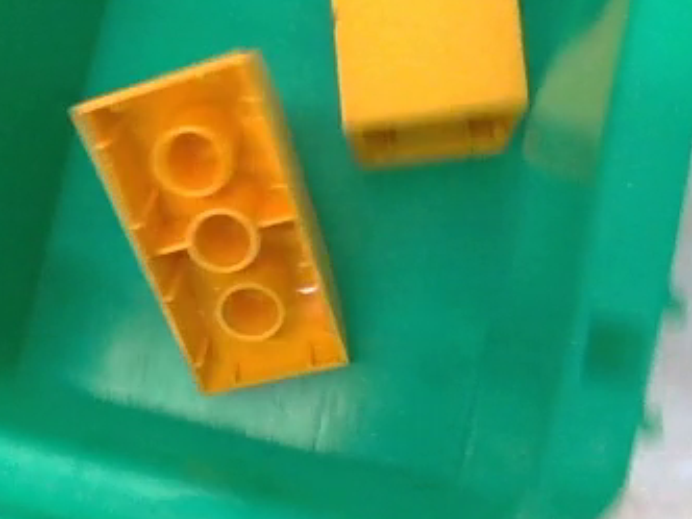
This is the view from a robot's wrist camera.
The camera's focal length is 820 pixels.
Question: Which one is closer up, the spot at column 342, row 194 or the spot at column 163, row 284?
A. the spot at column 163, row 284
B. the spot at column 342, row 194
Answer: A. the spot at column 163, row 284

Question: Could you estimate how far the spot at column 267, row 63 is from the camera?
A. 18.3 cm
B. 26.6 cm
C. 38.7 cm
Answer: A. 18.3 cm

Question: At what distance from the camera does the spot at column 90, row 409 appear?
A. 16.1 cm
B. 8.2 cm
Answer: A. 16.1 cm

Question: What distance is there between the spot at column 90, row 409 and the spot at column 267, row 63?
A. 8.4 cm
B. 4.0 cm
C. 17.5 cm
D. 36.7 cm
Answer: A. 8.4 cm

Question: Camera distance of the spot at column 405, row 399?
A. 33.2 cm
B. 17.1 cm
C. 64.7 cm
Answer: B. 17.1 cm

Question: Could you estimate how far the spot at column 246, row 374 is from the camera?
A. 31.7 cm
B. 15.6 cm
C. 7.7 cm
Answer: B. 15.6 cm

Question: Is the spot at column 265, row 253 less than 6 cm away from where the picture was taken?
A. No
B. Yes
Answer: A. No

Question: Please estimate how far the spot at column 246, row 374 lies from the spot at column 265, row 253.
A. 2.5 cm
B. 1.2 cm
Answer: A. 2.5 cm

